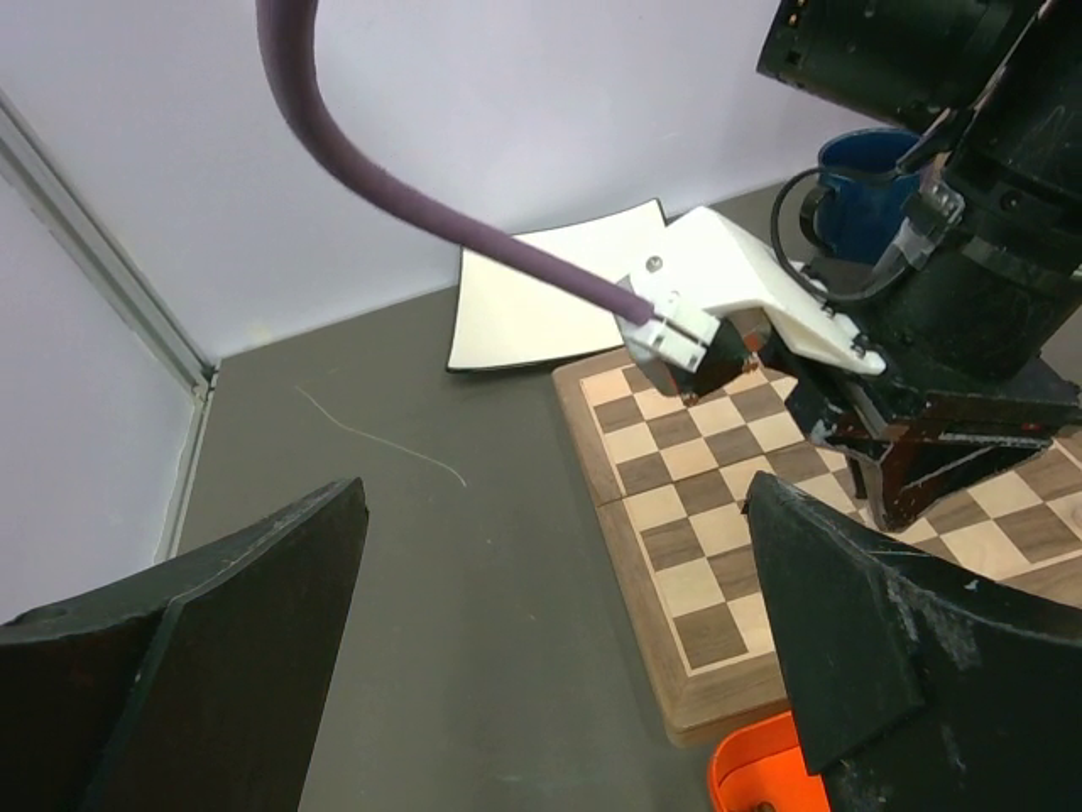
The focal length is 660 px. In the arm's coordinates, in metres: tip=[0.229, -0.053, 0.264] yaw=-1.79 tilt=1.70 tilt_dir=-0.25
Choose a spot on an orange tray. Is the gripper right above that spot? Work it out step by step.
Orange tray: pixel (756, 768)
Where the gripper would land: below the image
Gap right in the image ≈ 0.045 m
Gap up in the image ≈ 0.019 m
Image right, in the arm's axes = (cos(yaw), sin(yaw)) = (cos(-1.79), sin(-1.79)) = (-0.217, -0.976)
Image up, in the arm's axes = (-sin(yaw), cos(yaw)) = (0.976, -0.217)
Move = gap right × image right + gap up × image up = 0.045 × (-0.217, -0.976) + 0.019 × (0.976, -0.217) = (0.009, -0.048) m
Goal = tip + move = (0.229, -0.053) + (0.009, -0.048) = (0.238, -0.101) m
Distance to move = √(0.009² + (-0.048)²) = 0.049 m
Lined up (within 0.02 m)? 0.049 ≥ 0.02, so no
